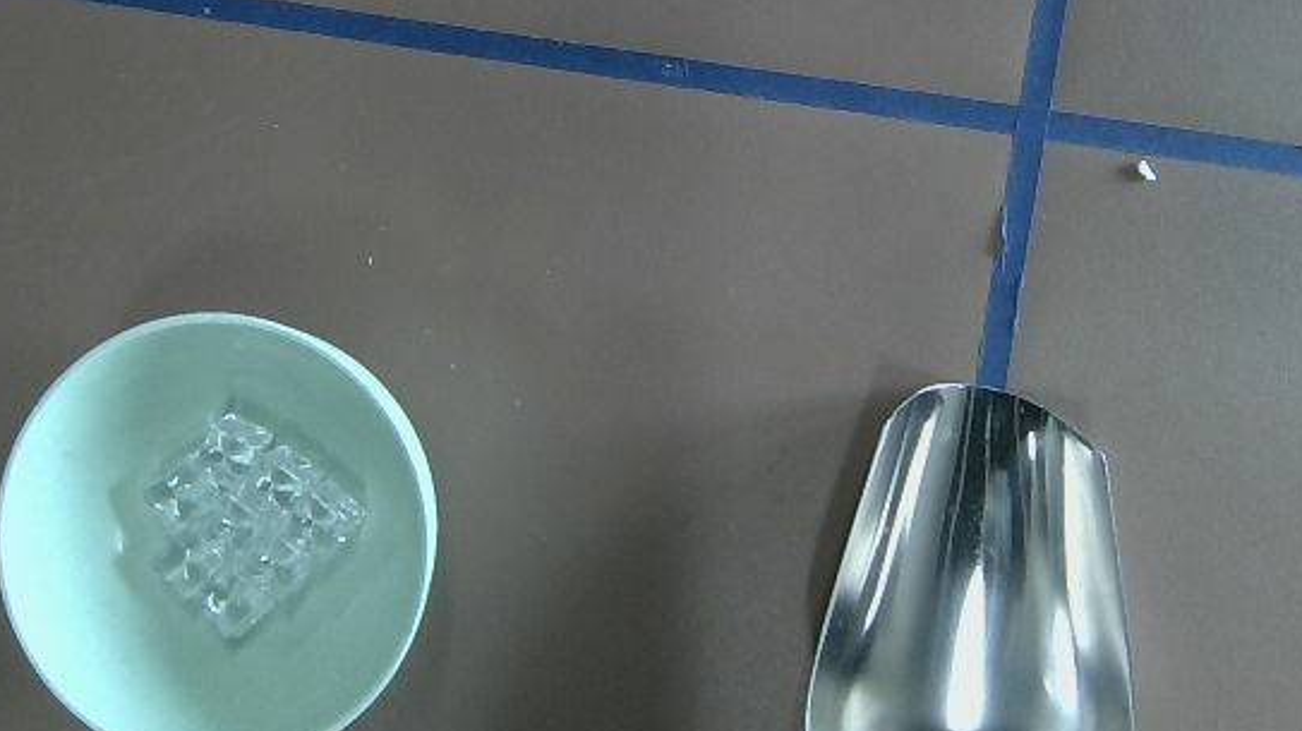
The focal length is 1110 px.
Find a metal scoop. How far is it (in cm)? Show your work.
Pixel: (974, 665)
Opposite edges: (835, 585), (1118, 585)
Span in the image = 1118 - 835 = 283 px
Physical span: about 9.1 cm
Distance = focal length * physical span / span in the image = 1110 * 9.1 / 283 = 35.7 cm
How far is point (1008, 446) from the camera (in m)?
0.354
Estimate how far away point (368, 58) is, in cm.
38.8
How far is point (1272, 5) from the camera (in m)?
0.364
